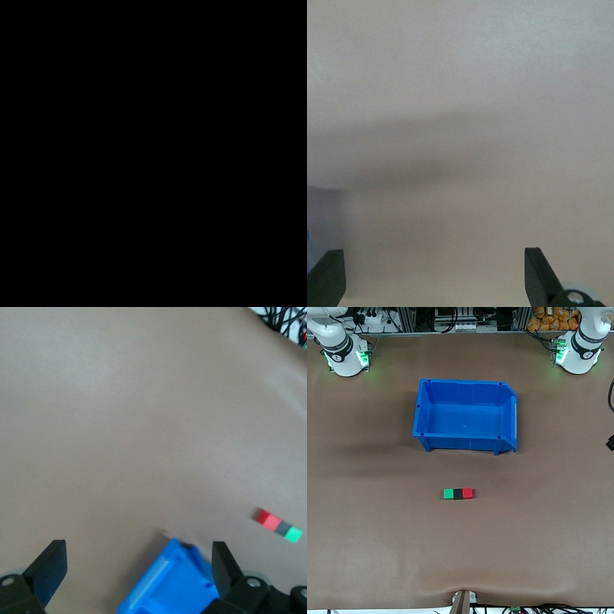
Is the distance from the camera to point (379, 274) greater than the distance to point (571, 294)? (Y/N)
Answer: Y
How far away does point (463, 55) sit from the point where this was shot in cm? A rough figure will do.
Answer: 55
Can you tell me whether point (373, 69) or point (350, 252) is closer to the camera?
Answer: point (373, 69)
